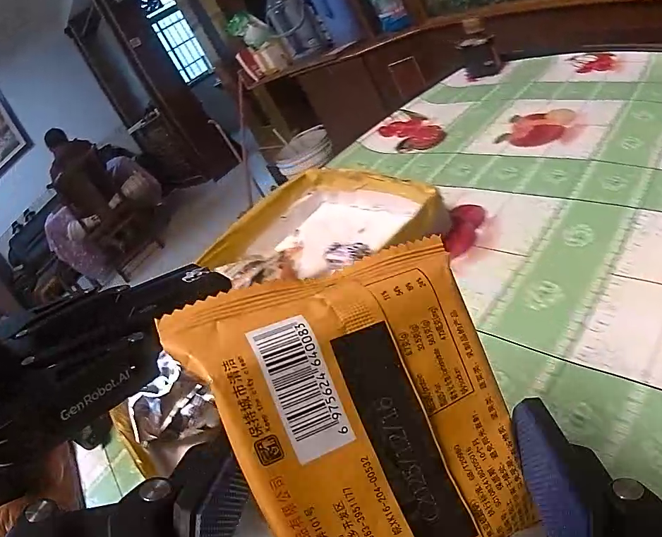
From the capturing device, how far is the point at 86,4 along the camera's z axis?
338.0 cm

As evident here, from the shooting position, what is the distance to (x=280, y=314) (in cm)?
9.7

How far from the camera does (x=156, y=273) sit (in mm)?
2850

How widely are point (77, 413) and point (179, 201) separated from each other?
410.2 centimetres

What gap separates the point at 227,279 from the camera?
215 mm

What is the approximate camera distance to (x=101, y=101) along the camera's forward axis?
4.270m

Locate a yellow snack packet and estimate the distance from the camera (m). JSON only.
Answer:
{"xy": [363, 424], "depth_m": 0.091}

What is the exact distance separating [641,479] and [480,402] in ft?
0.367

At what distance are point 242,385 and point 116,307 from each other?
0.149m

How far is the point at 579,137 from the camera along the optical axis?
0.343m

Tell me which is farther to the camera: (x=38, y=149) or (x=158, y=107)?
(x=38, y=149)

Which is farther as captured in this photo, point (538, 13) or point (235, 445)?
point (538, 13)

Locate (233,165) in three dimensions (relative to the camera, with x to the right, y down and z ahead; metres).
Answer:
(-0.907, -0.942, 3.841)

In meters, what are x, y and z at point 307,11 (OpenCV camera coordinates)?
(-0.128, -1.058, 1.568)

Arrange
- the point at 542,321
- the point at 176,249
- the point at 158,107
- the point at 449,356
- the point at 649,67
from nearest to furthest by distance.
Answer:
1. the point at 449,356
2. the point at 542,321
3. the point at 649,67
4. the point at 176,249
5. the point at 158,107

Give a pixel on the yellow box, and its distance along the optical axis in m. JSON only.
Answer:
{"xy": [377, 181], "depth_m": 0.377}

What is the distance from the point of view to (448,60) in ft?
4.461

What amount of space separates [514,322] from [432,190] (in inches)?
4.93

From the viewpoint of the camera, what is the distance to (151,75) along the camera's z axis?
3.307m
